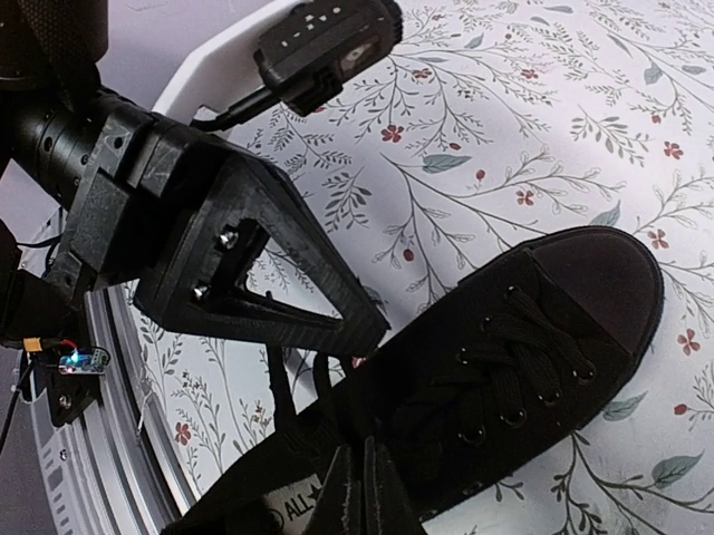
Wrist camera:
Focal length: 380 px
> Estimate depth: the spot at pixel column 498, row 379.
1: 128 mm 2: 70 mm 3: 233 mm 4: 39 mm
1
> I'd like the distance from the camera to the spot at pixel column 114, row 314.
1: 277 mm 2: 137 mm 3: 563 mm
1
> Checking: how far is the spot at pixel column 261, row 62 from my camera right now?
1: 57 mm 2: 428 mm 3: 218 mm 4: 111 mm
4
